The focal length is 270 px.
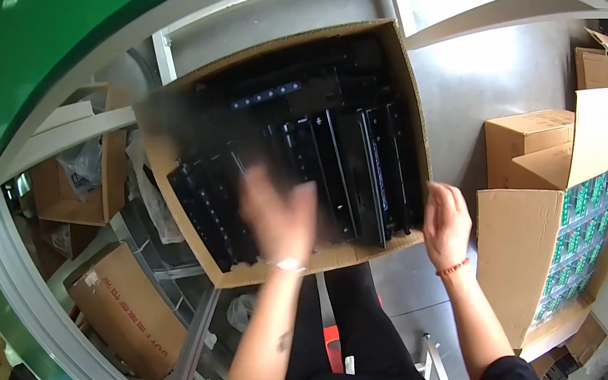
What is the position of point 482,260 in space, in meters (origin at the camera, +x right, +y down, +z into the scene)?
(0.514, 0.200, 0.636)

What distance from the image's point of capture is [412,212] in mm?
473

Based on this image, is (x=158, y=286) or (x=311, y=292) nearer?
(x=311, y=292)

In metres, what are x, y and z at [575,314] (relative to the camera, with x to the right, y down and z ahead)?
(1.235, 0.556, 0.641)

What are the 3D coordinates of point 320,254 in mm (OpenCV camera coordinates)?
(32, 132, 540)

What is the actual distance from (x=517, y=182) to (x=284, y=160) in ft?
2.411

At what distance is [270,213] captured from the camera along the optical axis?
1.170 feet

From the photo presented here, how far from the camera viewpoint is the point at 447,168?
36.21 inches

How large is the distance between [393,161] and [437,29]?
341 mm

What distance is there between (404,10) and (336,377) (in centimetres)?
96.7

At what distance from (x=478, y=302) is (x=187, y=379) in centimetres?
66.4

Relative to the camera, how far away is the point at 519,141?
2.101ft

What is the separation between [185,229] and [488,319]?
0.537 m

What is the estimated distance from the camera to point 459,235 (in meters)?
0.327

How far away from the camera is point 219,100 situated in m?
0.453

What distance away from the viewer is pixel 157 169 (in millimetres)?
448

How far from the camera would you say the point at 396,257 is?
3.674 feet

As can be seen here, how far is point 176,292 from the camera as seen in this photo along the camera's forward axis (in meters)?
1.078

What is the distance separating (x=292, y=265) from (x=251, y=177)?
0.451ft
